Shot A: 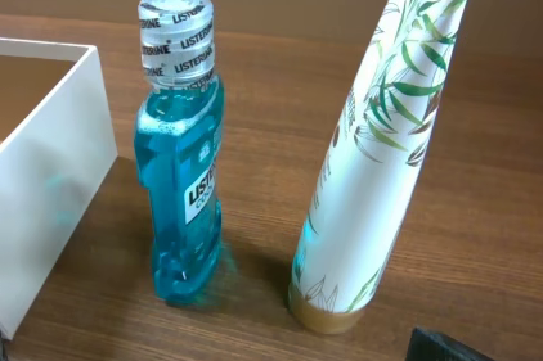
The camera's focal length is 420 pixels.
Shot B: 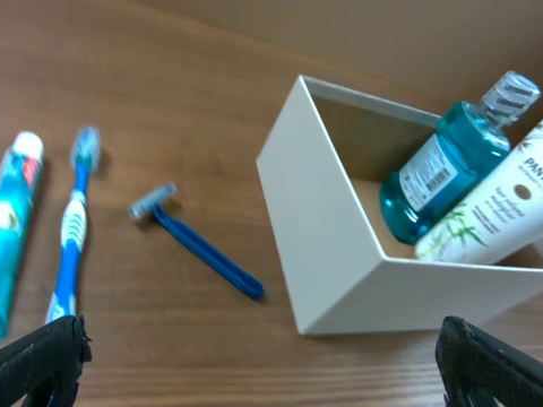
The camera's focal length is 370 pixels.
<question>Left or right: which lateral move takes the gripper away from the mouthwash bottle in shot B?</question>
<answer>left</answer>
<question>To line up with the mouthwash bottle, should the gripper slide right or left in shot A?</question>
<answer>left</answer>
